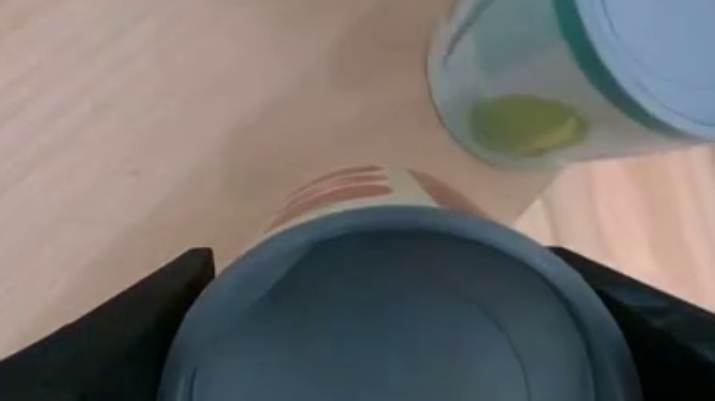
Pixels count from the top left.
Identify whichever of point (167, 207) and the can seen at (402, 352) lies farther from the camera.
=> point (167, 207)
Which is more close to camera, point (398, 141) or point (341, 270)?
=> point (341, 270)
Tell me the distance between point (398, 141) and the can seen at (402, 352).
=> 4 in
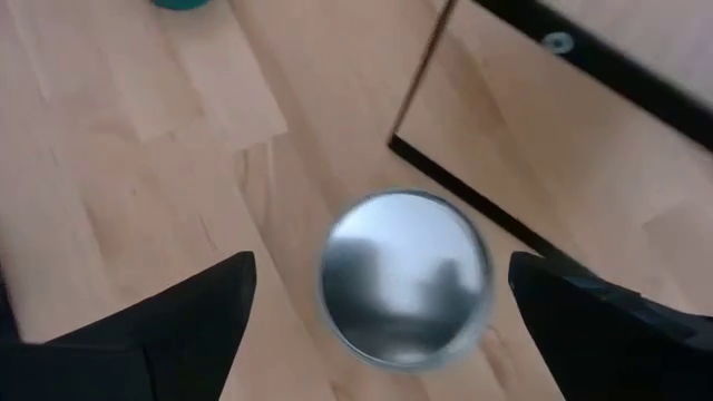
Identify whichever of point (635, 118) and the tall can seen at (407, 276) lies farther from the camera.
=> point (635, 118)
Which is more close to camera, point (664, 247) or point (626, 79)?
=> point (626, 79)
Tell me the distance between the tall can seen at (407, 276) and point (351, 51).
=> 7 in
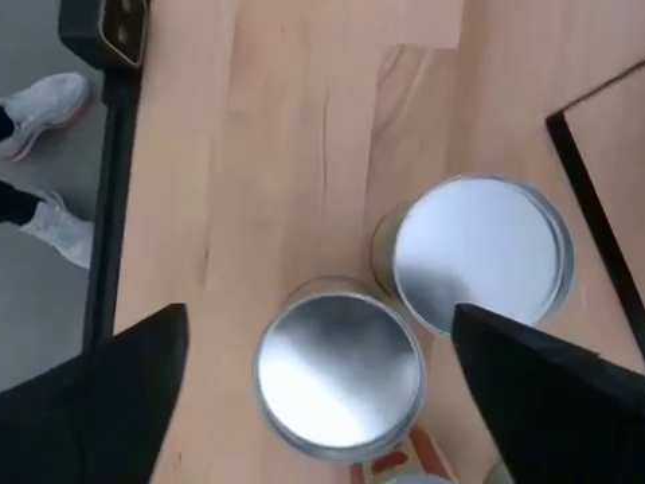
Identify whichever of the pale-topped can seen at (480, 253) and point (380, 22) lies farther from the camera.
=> point (380, 22)
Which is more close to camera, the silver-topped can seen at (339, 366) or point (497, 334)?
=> point (497, 334)
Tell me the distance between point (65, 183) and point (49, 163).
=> 3 in
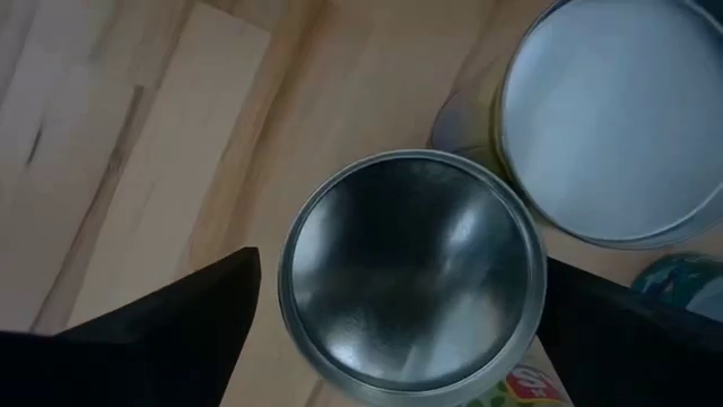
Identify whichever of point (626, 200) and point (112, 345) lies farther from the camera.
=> point (626, 200)
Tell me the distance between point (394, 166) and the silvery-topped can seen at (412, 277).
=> 1 in
